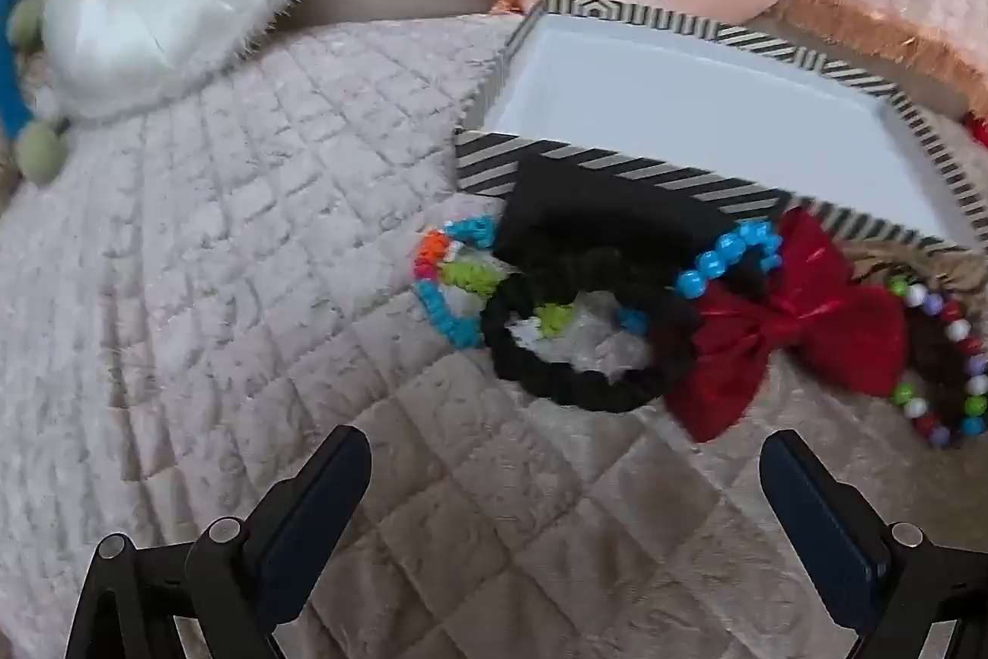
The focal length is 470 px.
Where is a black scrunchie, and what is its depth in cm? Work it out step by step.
Pixel: (556, 281)
Edges: (494, 368), (688, 302)
Span in the image = sqrt((688 - 494)^2 + (368 - 302)^2) = 205 px
True span ≈ 6.7 cm
Distance from the camera = focal length * true span / span in the image = 470 * 6.7 / 205 = 15.4 cm
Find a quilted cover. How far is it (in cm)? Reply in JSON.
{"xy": [200, 299], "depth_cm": 16.9}
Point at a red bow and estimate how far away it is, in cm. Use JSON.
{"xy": [843, 329], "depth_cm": 15.6}
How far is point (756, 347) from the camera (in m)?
0.160
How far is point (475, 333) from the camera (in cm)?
16.7
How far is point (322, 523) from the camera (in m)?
0.076
